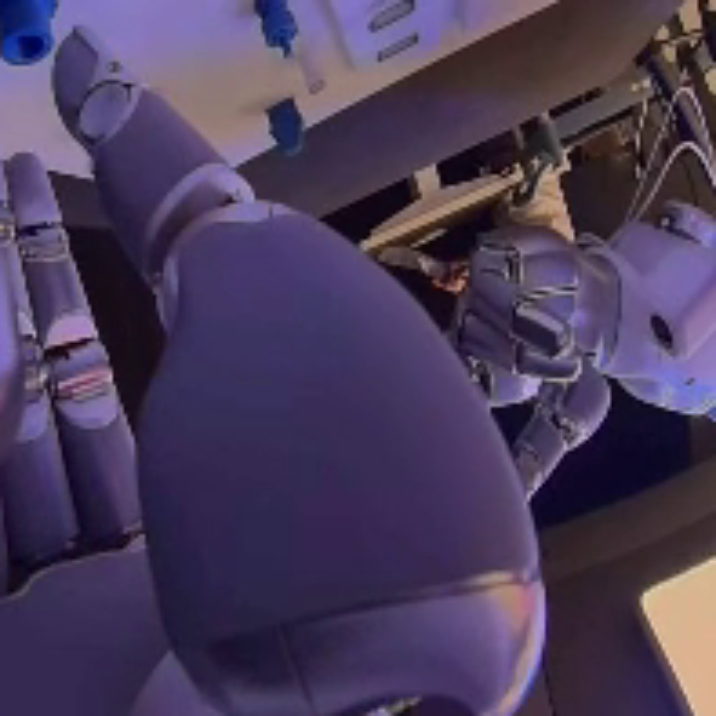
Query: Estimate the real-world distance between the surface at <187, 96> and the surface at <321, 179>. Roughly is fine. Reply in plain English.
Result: The surface at <187, 96> and the surface at <321, 179> sit about 31 cm from each other.
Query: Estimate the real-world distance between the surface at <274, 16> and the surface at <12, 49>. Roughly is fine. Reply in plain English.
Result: The surface at <274, 16> and the surface at <12, 49> sit about 10 cm from each other.
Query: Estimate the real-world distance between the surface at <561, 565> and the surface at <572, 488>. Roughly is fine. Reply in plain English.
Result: The surface at <561, 565> and the surface at <572, 488> sit about 47 cm from each other.
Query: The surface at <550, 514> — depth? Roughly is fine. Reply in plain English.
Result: From the lens, the surface at <550, 514> is about 322 cm away.
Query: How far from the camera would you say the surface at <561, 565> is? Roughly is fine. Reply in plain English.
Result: Judging by eye, the surface at <561, 565> is 281 cm from the camera.
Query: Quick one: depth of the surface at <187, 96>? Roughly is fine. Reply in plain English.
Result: Looking through the camera, the surface at <187, 96> is about 21 cm away.
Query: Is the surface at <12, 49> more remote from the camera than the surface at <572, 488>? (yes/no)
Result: No
